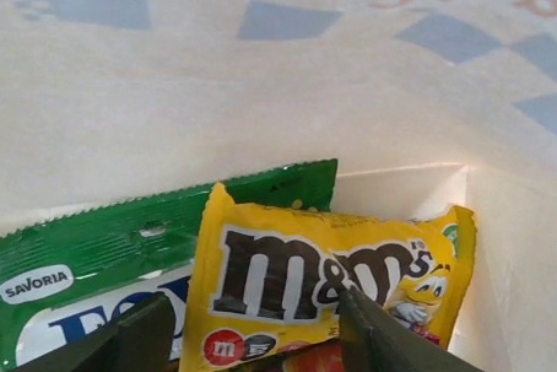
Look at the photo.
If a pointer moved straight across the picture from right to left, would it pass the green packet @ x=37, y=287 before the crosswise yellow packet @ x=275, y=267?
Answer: no
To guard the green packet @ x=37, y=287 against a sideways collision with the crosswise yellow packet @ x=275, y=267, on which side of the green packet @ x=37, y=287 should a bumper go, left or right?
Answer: right
